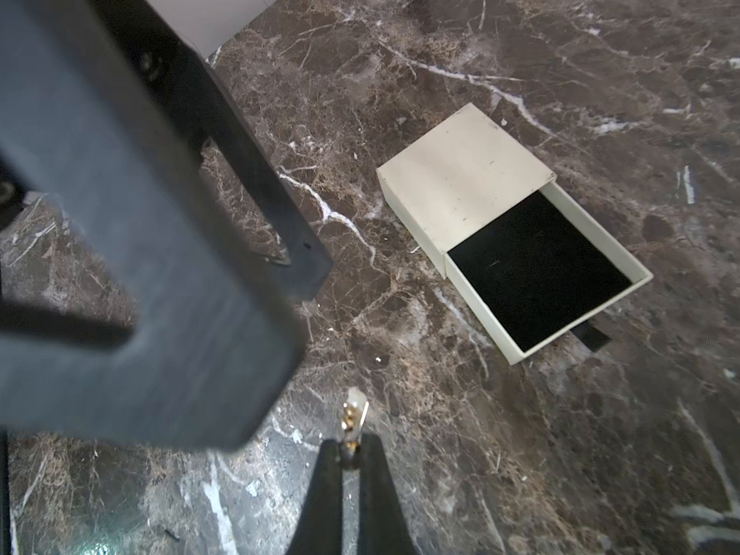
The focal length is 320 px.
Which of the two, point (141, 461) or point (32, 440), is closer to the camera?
point (141, 461)

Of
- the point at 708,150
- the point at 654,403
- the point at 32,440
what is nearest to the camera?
the point at 654,403

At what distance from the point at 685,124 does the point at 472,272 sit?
0.572 feet

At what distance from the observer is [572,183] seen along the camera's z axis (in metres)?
0.225

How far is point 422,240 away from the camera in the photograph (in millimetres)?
214

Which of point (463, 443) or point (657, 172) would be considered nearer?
point (463, 443)

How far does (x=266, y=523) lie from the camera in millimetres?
188

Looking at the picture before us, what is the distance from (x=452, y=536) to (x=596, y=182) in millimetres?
221

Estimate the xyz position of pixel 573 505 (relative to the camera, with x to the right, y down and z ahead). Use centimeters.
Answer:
(10.0, 10.5, 16.3)

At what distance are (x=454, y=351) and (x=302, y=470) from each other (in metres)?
0.118

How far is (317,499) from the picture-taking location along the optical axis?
6.9cm

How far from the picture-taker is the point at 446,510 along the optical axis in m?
0.173

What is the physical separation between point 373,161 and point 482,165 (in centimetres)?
10.0

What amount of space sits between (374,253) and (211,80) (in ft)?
0.518

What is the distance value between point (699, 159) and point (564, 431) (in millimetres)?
183

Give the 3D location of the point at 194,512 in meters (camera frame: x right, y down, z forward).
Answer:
(-0.116, 0.144, 0.200)

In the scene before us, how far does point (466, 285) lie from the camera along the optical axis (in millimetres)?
183

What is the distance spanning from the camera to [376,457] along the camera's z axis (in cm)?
8.4

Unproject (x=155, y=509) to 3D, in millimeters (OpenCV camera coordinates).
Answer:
(-147, 148, 206)

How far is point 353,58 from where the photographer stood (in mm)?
327

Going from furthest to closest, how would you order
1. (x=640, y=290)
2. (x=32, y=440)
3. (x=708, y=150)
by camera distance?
(x=32, y=440), (x=708, y=150), (x=640, y=290)

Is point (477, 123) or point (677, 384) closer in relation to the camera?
point (677, 384)

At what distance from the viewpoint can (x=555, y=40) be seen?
27.3cm
